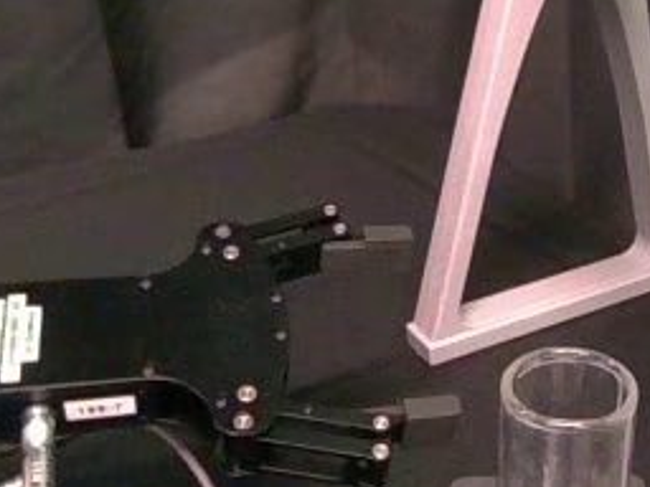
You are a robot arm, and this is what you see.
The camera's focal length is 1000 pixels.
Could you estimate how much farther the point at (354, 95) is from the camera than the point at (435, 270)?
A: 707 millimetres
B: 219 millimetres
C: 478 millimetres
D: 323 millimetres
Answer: D
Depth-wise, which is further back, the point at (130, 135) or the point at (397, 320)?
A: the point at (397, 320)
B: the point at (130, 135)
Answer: B
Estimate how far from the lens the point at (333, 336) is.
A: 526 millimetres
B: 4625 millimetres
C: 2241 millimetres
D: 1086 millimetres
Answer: A
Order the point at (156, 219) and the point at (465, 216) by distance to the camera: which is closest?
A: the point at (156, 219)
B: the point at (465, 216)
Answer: B
